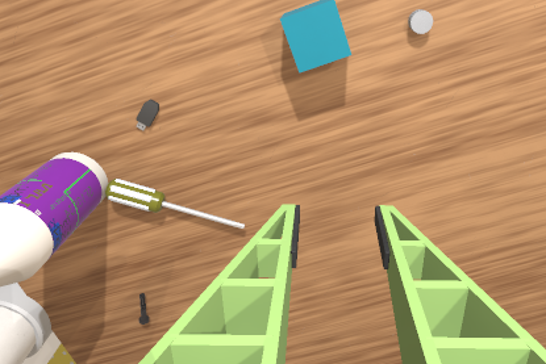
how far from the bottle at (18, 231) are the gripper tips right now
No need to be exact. about 29 centimeters
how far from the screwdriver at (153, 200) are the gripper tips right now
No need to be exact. about 34 centimeters
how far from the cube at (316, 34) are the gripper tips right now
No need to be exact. about 23 centimeters
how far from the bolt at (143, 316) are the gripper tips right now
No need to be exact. about 45 centimeters
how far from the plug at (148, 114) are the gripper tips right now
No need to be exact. about 32 centimeters
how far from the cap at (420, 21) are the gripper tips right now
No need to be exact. about 28 centimeters
